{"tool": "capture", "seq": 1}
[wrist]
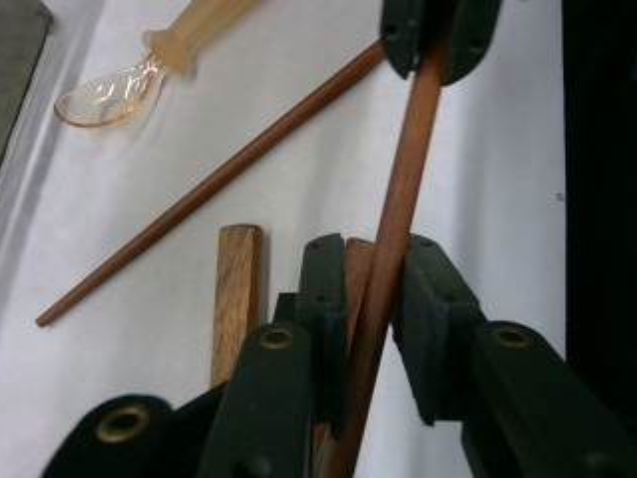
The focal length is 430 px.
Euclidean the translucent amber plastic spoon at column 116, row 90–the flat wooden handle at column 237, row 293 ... 122 mm.
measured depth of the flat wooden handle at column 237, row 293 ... 154 mm.
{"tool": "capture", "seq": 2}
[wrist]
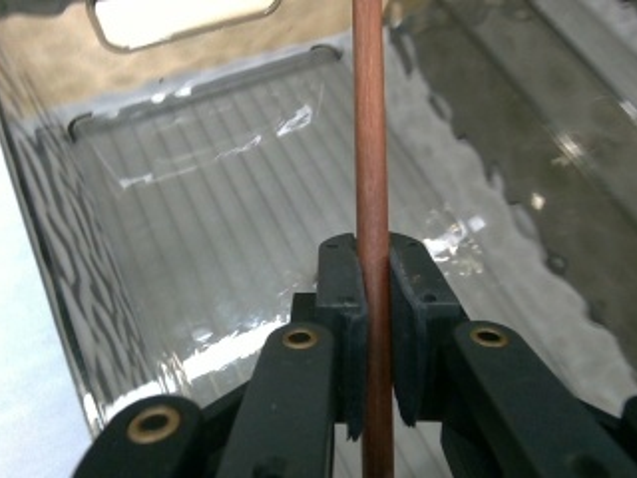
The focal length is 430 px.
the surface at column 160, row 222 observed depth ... 195 mm.
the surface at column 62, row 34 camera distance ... 192 mm.
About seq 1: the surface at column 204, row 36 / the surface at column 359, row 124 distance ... 87 mm.
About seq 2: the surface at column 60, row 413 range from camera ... 158 mm.
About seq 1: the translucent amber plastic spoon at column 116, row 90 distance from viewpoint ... 205 mm.
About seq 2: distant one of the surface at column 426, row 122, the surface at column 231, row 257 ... The surface at column 426, row 122.
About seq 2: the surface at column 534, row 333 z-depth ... 186 mm.
